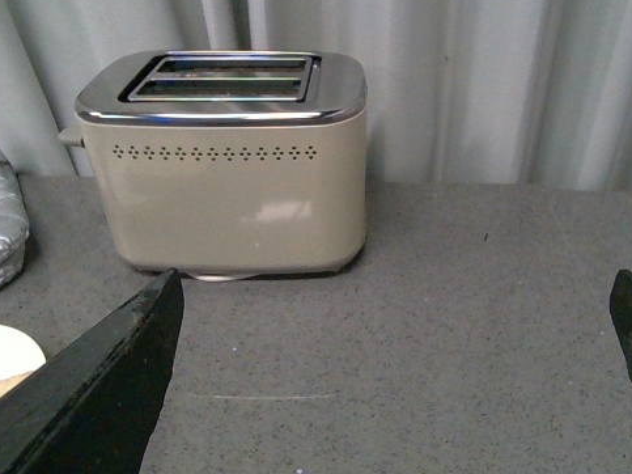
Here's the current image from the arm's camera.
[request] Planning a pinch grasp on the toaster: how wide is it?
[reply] About 0.238 m.
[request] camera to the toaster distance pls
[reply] About 0.432 m.
